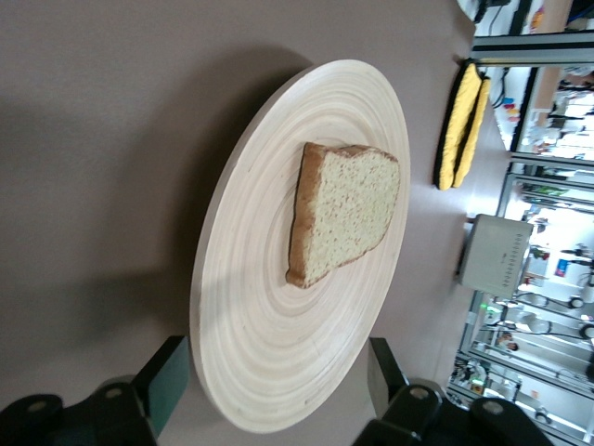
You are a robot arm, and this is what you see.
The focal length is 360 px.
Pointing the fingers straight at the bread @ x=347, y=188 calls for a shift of 5 centimetres right and 8 centimetres up.
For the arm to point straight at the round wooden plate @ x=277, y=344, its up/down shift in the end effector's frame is 5 centimetres down.
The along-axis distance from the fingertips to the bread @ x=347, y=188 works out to 15 centimetres.
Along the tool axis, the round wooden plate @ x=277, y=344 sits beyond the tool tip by 14 centimetres.
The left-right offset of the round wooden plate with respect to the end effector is 1 centimetre left.
